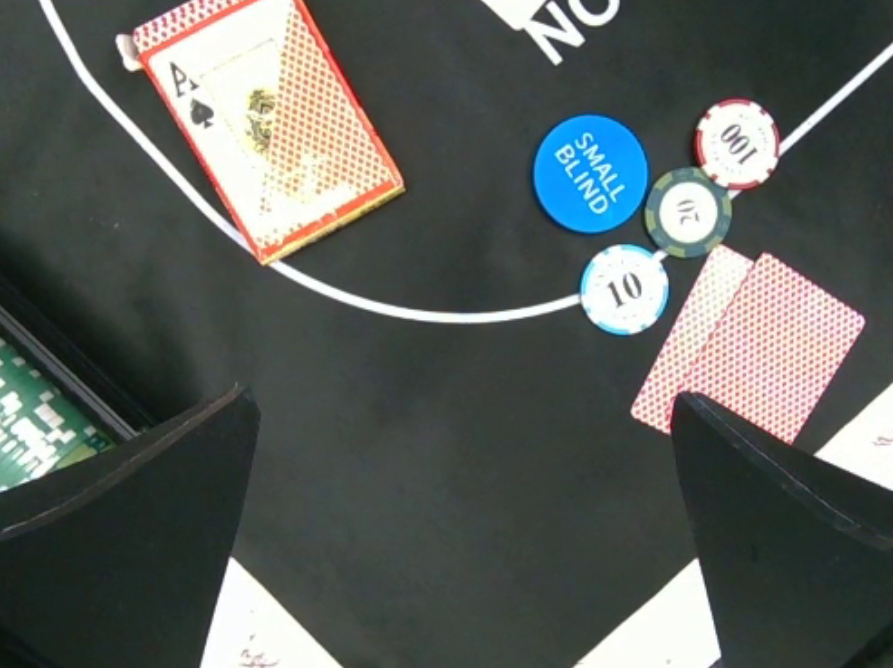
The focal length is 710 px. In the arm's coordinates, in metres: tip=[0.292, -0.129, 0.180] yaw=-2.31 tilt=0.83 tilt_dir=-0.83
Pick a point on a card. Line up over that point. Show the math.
Card: at (785, 335)
Where the gripper would land: (443, 344)
Offset right in the image: about 0.158 m
Offset up in the image: about 0.002 m
Image right, in the arm's axes = (cos(yaw), sin(yaw)) = (cos(-2.31), sin(-2.31)) = (-0.674, -0.739)
Image up, in the arm's axes = (-sin(yaw), cos(yaw)) = (0.739, -0.674)
Move = offset right * image right + offset up * image up = 0.158 * (-0.674, -0.739) + 0.002 * (0.739, -0.674) = (-0.105, -0.118) m
Target = tip + move = (0.292, -0.129) + (-0.105, -0.118) = (0.187, -0.247) m
Length of the move = sqrt((-0.105)^2 + (-0.118)^2) = 0.158 m
Lined up to begin with (within 0.02 m)? 0.158 >= 0.02, so no
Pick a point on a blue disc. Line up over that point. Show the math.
Blue disc: at (591, 169)
Where the gripper would land: (443, 344)
Offset right in the image: about 0.064 m
Offset up in the image: about 0.076 m
Image right, in the arm's axes = (cos(yaw), sin(yaw)) = (cos(-2.31), sin(-2.31)) = (-0.674, -0.739)
Image up, in the arm's axes = (-sin(yaw), cos(yaw)) = (0.739, -0.674)
Move = offset right * image right + offset up * image up = 0.064 * (-0.674, -0.739) + 0.076 * (0.739, -0.674) = (0.013, -0.099) m
Target = tip + move = (0.292, -0.129) + (0.013, -0.099) = (0.305, -0.228) m
Length of the move = sqrt(0.013^2 + (-0.099)^2) = 0.100 m
Lined up to begin with (within 0.02 m)? 0.100 >= 0.02, so no
